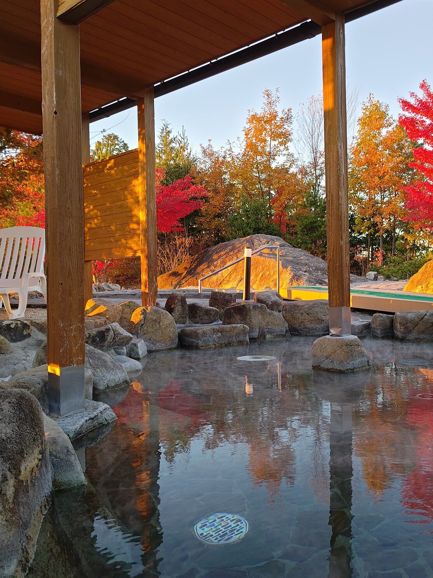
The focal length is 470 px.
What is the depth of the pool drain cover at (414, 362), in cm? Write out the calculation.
Edges: (400, 361), (428, 361)
True span ≈ 27.4 cm
Apparent span = 428 - 400 = 28 px
Depth = focal length * true span / apparent span = 470 * 27.4 / 28 = 459.9 cm
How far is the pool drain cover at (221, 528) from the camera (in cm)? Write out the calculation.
Edges: (194, 531), (248, 525)
True span ≈ 19.3 cm
Apparent span = sqrt((248 - 194)^2 + (531 - 525)^2) = 54 px
Depth = focal length * true span / apparent span = 470 * 19.3 / 54 = 168.0 cm
